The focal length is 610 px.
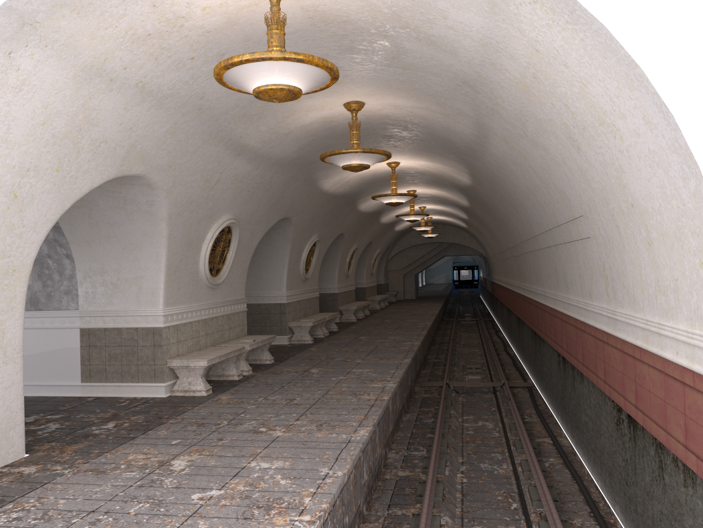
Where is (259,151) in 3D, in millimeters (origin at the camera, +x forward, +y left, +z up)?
(9150, 1377, 1687)

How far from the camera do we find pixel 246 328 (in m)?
11.7

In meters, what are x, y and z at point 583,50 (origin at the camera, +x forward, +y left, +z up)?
(3.82, -1.45, 1.34)

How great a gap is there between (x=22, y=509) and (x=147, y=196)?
425cm

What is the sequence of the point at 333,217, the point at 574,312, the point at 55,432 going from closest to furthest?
the point at 55,432 → the point at 574,312 → the point at 333,217

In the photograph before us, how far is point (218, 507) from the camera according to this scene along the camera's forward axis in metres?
4.38

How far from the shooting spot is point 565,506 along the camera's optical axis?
22.3 ft

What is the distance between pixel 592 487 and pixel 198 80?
6.52 m

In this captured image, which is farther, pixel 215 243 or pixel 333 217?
pixel 333 217

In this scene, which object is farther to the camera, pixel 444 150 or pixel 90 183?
pixel 444 150

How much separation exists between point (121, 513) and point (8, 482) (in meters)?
1.43

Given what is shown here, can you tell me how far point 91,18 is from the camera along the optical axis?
4644 mm

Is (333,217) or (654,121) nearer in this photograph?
(654,121)

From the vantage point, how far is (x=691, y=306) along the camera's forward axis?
3.87 metres

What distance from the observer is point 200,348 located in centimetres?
968

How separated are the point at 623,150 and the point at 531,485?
4.53 m

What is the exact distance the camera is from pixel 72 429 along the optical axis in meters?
6.80

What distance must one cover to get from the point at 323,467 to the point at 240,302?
654cm

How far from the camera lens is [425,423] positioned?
1067 centimetres

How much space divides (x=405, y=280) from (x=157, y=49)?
30.0 metres

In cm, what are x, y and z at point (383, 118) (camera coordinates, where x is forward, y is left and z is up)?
(936, -49, 223)

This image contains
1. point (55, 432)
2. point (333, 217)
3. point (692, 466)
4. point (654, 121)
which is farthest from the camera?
point (333, 217)

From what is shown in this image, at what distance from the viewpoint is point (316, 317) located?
1563 cm
